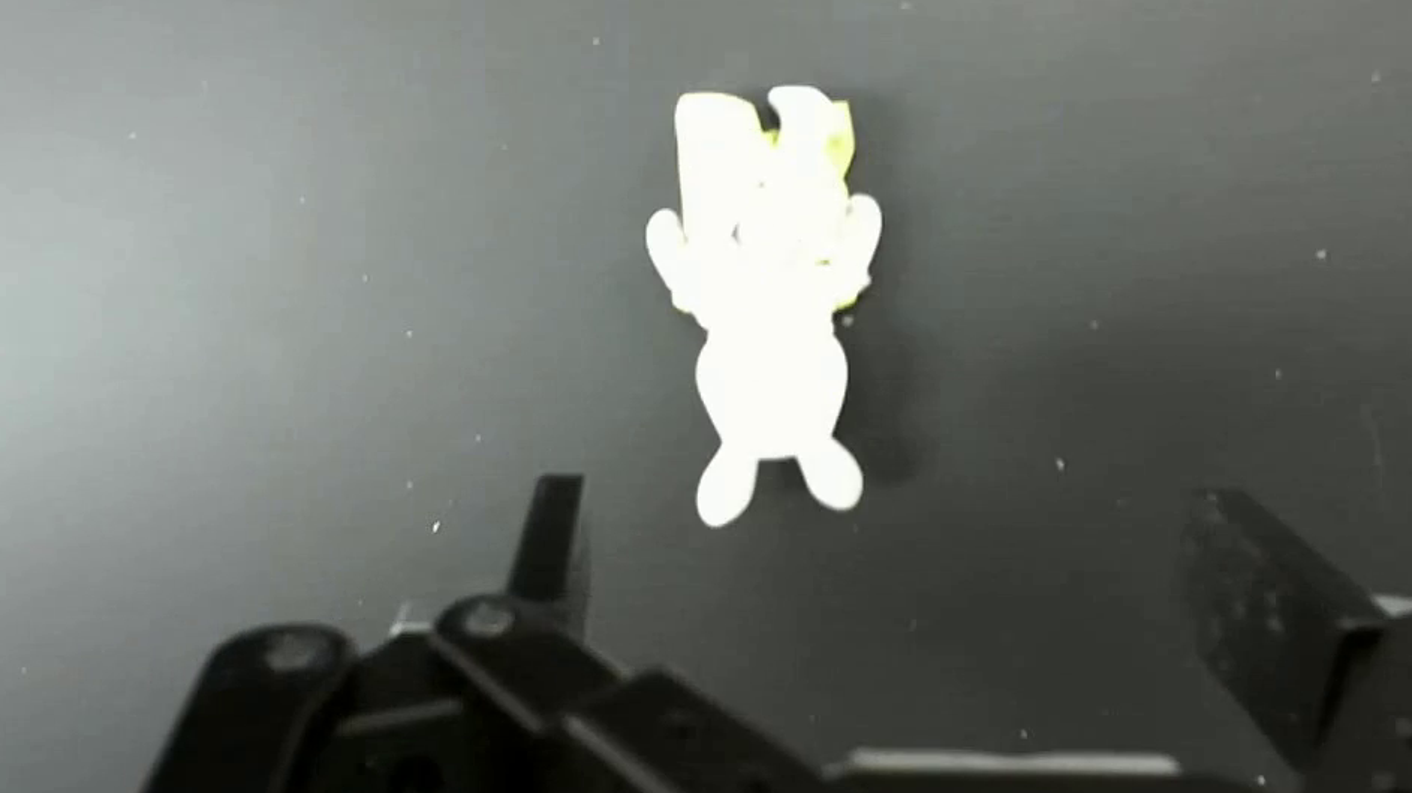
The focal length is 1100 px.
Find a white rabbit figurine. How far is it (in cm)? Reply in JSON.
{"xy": [767, 247], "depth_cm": 24.5}
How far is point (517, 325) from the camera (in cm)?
27.4
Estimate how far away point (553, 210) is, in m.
0.266
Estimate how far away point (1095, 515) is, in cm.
26.0
